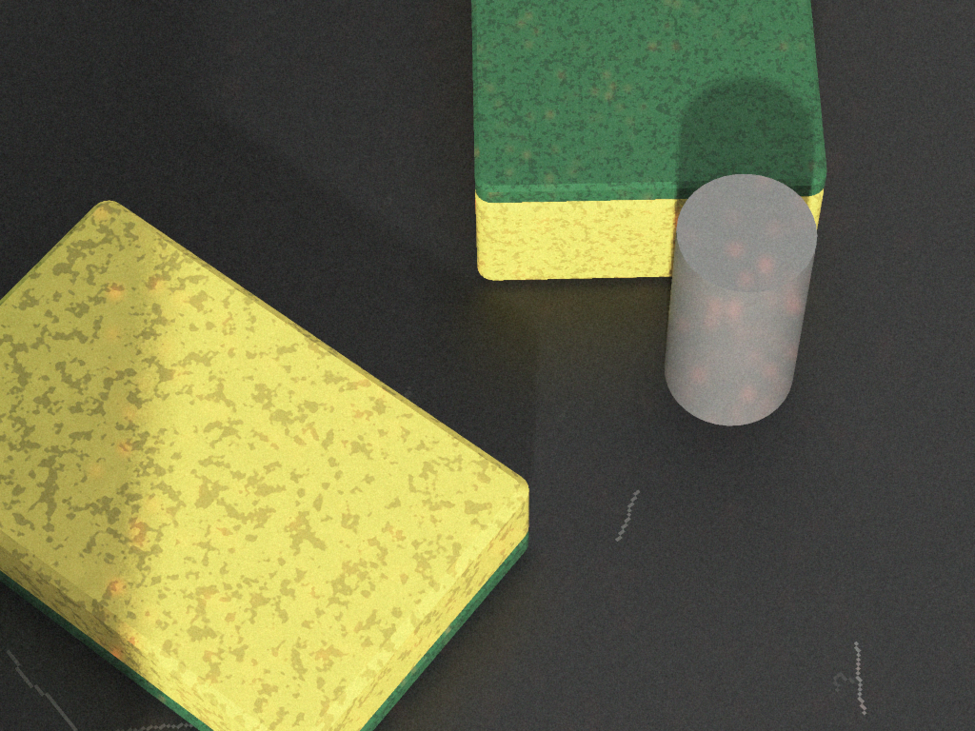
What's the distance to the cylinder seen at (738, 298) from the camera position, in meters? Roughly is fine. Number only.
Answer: 0.52
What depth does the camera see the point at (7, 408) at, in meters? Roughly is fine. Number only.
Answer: 0.54
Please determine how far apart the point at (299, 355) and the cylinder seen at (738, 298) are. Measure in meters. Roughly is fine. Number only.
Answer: 0.09
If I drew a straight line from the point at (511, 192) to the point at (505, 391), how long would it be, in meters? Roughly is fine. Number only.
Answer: 0.04
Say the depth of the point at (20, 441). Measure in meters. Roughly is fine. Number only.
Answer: 0.54
